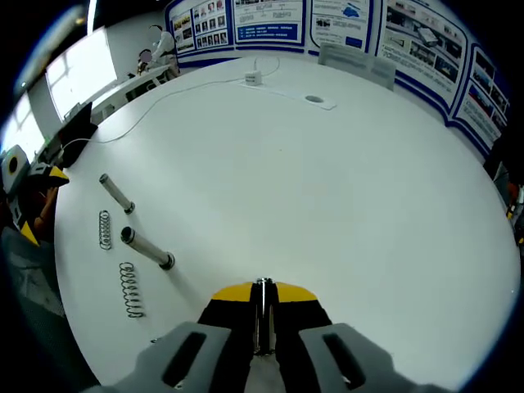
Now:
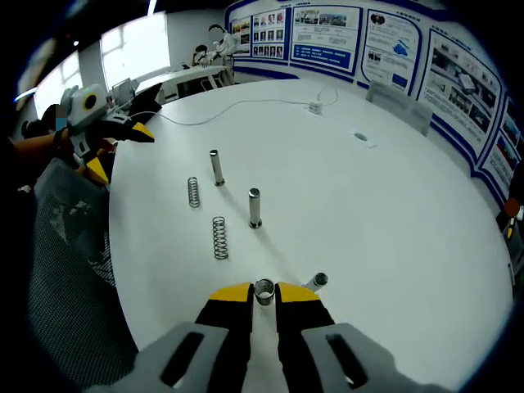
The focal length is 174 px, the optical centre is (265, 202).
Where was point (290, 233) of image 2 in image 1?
[213, 267]
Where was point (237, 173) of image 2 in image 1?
[149, 189]
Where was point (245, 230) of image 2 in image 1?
[157, 271]
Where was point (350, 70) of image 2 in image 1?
[299, 40]
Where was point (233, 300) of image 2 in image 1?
on the gripper
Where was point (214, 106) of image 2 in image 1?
[142, 109]
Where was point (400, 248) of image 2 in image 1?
[394, 245]
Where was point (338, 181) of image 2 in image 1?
[284, 163]
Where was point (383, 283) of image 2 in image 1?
[374, 309]
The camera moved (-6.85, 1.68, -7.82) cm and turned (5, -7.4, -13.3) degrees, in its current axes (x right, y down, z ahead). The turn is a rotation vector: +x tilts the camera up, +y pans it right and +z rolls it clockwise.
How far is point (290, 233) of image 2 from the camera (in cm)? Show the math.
In image 1: (213, 267)
Lens distortion: too large to triangulate
Depth ≈ 20.9 cm
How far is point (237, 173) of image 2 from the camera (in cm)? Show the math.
In image 1: (149, 189)
Lens distortion: too large to triangulate
Depth ≈ 27.6 cm
